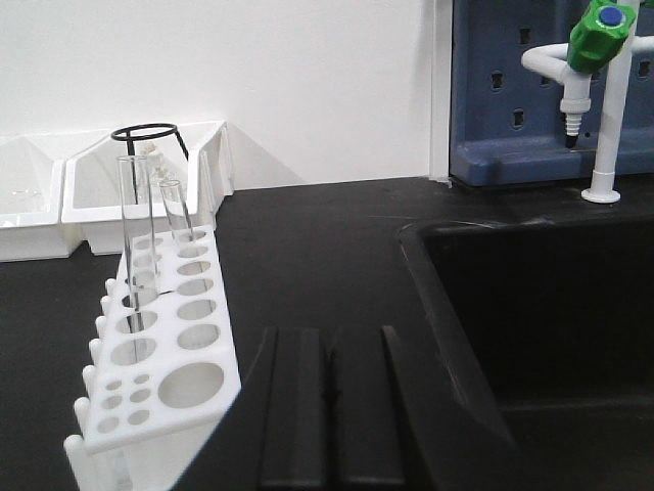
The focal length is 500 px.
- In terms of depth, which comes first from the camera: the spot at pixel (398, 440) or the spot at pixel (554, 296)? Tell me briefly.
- The spot at pixel (398, 440), by the look of it.
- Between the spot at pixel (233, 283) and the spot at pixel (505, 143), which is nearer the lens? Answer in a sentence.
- The nearer one is the spot at pixel (233, 283).
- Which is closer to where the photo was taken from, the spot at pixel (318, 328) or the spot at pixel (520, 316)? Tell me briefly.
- the spot at pixel (318, 328)
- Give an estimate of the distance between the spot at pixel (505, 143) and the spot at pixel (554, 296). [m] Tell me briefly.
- Best guess: 0.23 m.
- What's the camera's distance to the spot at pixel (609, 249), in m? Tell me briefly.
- About 0.61 m.
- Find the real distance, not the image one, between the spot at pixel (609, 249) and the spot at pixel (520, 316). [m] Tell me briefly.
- roughly 0.13 m
